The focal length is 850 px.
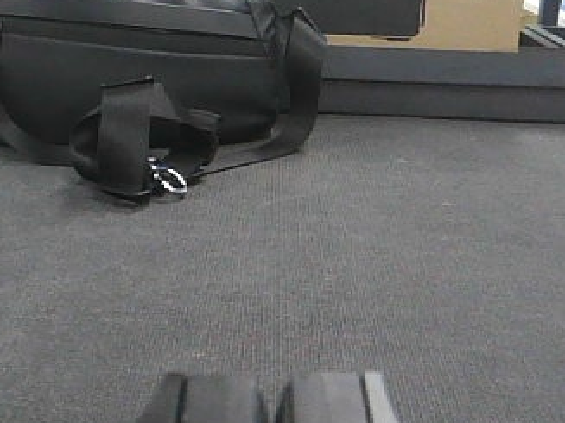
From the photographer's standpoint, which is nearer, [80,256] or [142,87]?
[80,256]

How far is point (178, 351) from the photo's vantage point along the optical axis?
1.469ft

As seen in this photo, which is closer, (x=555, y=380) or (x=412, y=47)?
(x=555, y=380)

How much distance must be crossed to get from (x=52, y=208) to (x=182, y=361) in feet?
0.816

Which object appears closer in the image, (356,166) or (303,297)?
(303,297)

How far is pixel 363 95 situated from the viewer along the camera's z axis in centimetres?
91.8

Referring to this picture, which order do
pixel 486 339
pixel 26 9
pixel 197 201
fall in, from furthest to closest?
pixel 26 9 > pixel 197 201 > pixel 486 339

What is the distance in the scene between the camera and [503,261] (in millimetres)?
579

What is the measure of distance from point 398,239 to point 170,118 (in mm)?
220

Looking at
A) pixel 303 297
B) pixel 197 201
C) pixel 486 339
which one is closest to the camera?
pixel 486 339

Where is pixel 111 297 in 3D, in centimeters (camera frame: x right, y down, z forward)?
(-10.1, 5.1, 50.4)

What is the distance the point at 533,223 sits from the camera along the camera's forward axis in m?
0.646

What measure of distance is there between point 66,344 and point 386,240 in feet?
0.808

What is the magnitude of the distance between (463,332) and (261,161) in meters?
0.327

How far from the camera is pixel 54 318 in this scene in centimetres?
47.6

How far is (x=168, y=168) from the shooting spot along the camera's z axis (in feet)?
2.243

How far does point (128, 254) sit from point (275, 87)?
29.6cm

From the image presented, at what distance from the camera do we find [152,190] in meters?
0.657

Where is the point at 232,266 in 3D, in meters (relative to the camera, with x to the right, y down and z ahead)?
(-0.032, 0.036, 0.551)

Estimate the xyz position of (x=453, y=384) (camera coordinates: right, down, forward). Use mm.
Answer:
(85, 86, 431)

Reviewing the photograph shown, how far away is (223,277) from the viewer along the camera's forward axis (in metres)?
0.536

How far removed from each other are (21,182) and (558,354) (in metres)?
0.441

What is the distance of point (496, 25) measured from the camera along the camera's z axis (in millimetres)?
917
